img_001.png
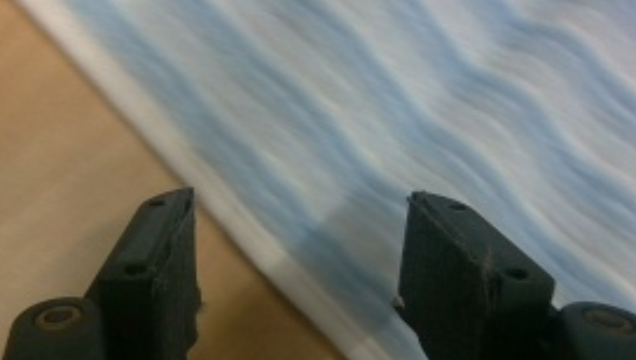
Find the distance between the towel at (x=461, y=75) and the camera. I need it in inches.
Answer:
6.1 in
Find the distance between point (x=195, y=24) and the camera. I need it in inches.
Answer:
5.6 in
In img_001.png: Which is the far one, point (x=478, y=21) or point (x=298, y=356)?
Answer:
point (x=478, y=21)
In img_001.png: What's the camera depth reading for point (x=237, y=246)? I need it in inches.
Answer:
5.2 in
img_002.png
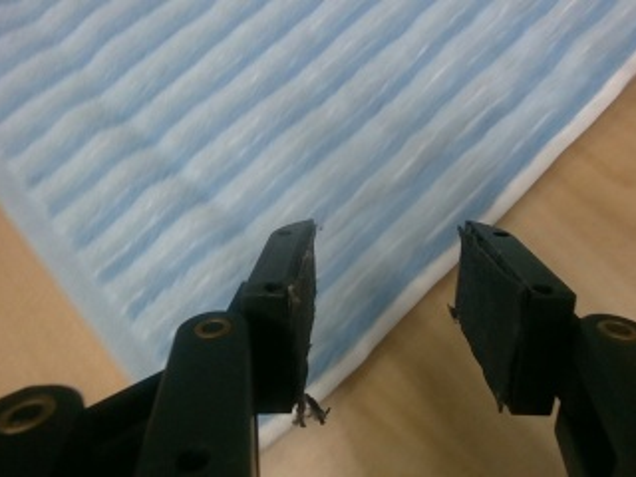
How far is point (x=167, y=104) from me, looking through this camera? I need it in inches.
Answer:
7.6 in
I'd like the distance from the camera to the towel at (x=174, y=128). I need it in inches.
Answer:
7.4 in
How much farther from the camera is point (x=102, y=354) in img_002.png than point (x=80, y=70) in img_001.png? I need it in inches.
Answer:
1.1 in
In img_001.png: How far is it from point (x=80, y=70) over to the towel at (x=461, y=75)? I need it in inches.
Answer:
4.2 in
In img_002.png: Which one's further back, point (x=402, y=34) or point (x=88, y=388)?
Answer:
point (x=402, y=34)
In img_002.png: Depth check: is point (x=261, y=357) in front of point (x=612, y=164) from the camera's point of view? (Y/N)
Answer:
Y
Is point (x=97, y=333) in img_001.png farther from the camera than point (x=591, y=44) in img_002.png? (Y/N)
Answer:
N
